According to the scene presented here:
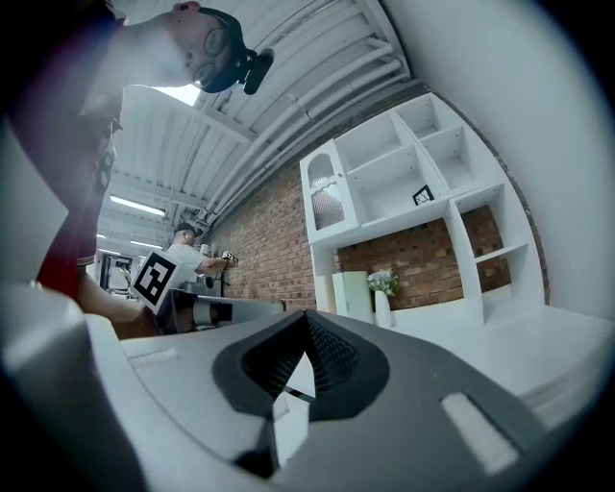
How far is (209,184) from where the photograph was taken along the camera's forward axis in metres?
2.286

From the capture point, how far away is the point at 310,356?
9.2 cm

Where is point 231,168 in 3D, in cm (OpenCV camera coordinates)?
(-127.0, -119.9, 206.8)

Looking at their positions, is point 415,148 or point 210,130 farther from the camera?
point 210,130

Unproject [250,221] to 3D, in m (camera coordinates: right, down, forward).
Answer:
(-0.832, -0.290, 1.977)

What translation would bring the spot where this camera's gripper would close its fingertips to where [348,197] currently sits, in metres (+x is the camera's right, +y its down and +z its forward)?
(0.206, -0.276, 0.593)

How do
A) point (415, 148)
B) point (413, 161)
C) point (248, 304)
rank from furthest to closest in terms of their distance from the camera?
point (413, 161)
point (415, 148)
point (248, 304)

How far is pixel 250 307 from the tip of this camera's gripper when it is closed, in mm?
62

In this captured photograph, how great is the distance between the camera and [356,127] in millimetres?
750

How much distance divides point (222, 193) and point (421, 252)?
2658 mm

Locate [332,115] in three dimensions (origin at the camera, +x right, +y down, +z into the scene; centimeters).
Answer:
(22.8, -123.8, 115.3)

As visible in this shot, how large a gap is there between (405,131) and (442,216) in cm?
49.9

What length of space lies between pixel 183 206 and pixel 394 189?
13.039 ft

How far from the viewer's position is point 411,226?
0.706 meters

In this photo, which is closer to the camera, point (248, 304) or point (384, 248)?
point (248, 304)

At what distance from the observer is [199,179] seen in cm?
211.6

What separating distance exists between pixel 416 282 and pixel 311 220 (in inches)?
27.33

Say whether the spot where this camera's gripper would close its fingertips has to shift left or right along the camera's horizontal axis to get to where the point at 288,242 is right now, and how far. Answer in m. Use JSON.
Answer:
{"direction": "left", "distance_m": 0.186}

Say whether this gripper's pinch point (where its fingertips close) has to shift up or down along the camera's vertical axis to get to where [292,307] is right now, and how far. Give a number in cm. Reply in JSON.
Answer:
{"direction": "down", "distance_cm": 52.3}

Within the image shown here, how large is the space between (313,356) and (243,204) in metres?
2.536

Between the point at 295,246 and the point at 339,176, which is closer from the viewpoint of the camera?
the point at 339,176

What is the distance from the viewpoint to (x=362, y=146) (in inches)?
34.86

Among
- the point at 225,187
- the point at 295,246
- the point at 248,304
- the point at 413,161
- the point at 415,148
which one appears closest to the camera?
the point at 248,304

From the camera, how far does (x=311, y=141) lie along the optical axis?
1477 mm

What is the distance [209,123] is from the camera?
1.137 m

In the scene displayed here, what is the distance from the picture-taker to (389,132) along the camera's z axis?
757 mm

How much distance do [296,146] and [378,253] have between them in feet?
4.872
